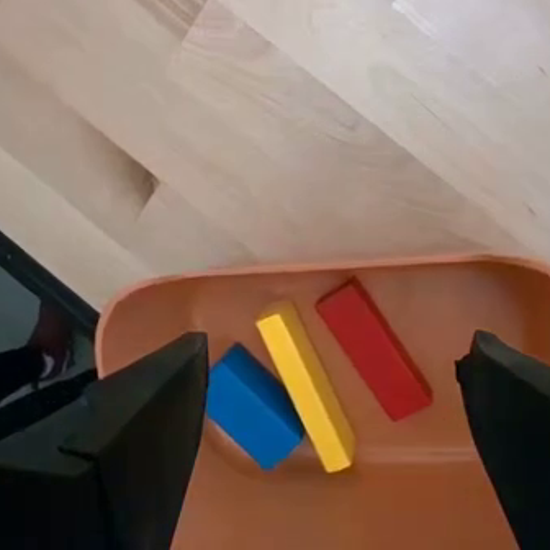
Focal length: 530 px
[request] Please tell me how long the long yellow block seen at (295, 359) is.
[reply] 9.4 centimeters
[request] How long is the red block seen at (349, 313), as best you can tell?
[reply] 7.8 centimeters
[request] Find the distance between the orange tray seen at (411, 500) and the long blue block seen at (251, 411).
[reply] 9.5 centimeters
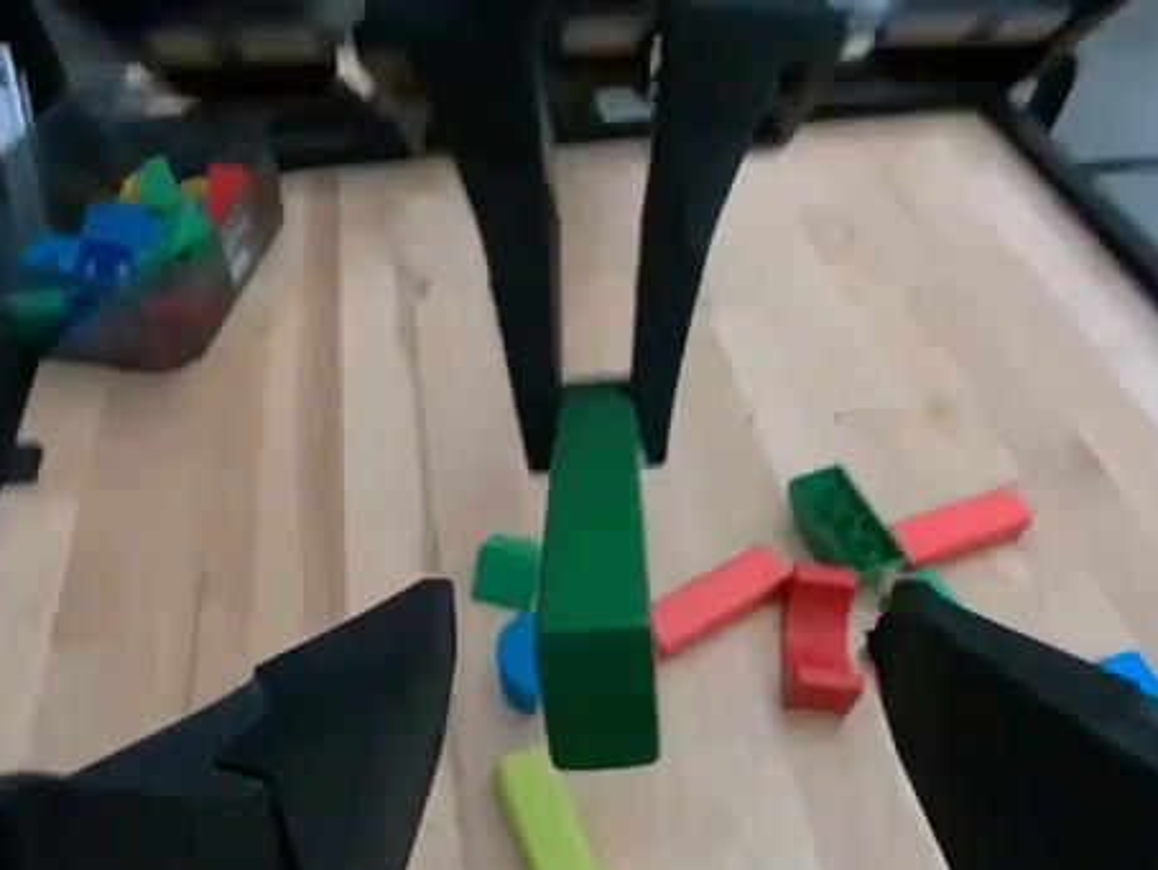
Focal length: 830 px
[request] Find the distance between the lime-green block seen at (542, 830) and the green block seen at (598, 662).
[reply] 26.4 centimeters
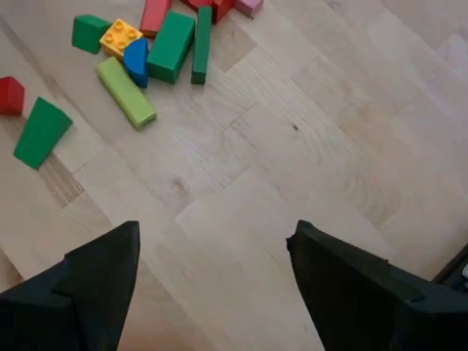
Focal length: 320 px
[request] Find the distance between the blue block seen at (137, 50) and the green block seen at (48, 122).
[reply] 11.1 centimeters
